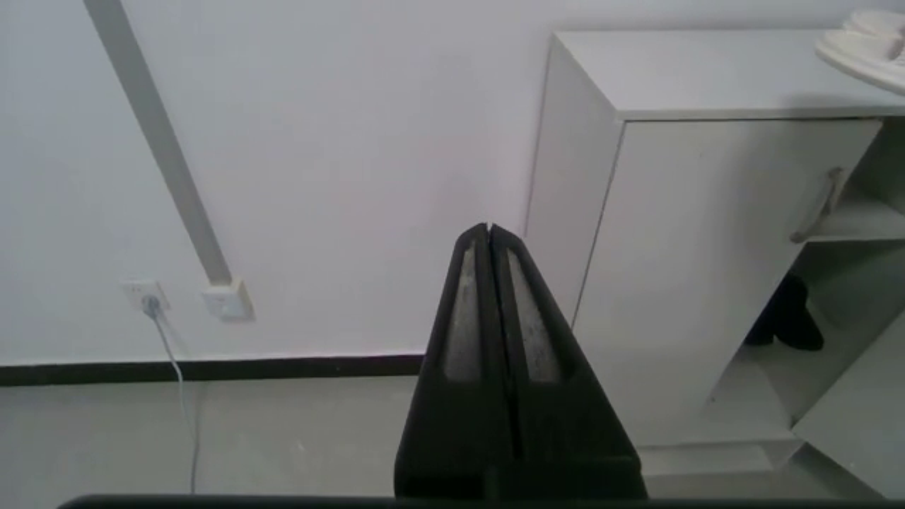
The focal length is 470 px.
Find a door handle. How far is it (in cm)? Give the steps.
Position in the image: (830, 191)
Endpoints: (801, 242), (842, 170)
Size in pixels = sqrt((842 - 801)^2 + (242 - 170)^2) = 83 px
Physical size: about 8.2 cm
Distance from the camera = focal length * physical size / size in pixels = 470 * 8.2 / 83 = 46.4 cm
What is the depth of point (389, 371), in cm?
106.5
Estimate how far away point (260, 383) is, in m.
1.06
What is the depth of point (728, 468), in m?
0.95
